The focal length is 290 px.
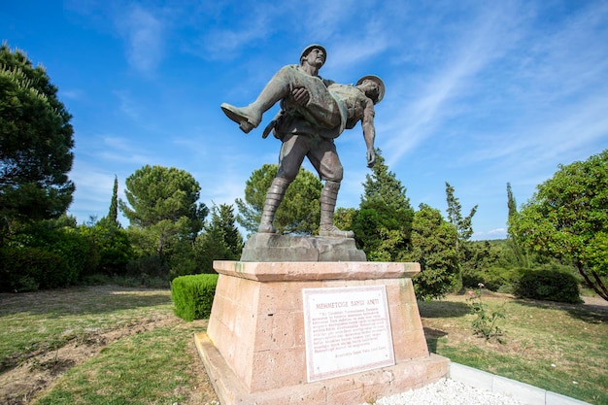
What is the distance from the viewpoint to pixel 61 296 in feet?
29.8

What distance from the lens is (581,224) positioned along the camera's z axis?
21.6 ft

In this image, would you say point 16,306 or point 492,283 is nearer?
point 16,306

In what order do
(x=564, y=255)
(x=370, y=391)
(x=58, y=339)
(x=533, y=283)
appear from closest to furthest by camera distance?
(x=370, y=391), (x=58, y=339), (x=564, y=255), (x=533, y=283)

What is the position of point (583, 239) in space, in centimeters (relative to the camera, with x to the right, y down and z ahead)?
(605, 80, 639)

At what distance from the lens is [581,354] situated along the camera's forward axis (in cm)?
456

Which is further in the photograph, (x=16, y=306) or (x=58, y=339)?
(x=16, y=306)

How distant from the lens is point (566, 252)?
6.66 m

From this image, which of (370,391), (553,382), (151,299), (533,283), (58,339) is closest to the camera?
(370,391)

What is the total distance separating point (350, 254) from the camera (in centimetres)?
321

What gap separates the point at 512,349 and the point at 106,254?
57.2ft

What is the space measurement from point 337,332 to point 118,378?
232 cm

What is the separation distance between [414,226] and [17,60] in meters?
15.5

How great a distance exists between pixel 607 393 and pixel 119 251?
1838 centimetres

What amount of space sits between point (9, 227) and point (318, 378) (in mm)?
15310

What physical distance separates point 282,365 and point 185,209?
60.7 ft

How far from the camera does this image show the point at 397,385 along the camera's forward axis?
2566mm

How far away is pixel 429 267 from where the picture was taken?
22.9ft

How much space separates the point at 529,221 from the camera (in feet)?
24.6

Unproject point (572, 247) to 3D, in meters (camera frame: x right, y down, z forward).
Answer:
(5.94, 0.99, 6.53)

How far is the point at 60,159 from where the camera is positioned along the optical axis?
36.7 ft

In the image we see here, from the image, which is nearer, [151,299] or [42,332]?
[42,332]

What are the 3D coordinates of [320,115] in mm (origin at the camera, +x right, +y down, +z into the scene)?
(188, -966, 3260)
